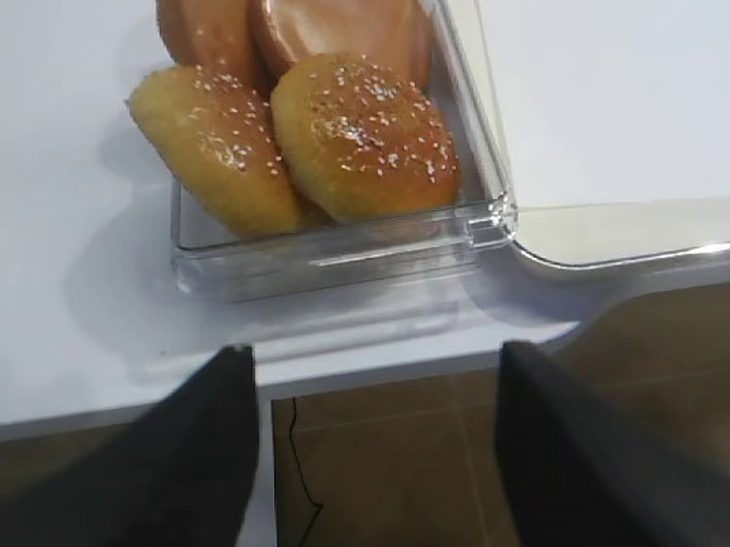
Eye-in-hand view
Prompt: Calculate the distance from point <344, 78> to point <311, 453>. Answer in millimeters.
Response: 902

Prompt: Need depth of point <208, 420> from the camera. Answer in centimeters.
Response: 9.1

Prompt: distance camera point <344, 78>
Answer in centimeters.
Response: 27.2

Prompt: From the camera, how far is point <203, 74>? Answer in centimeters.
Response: 27.0

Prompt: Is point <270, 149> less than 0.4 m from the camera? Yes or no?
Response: Yes

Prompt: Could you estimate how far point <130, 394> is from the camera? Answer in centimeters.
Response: 28.1

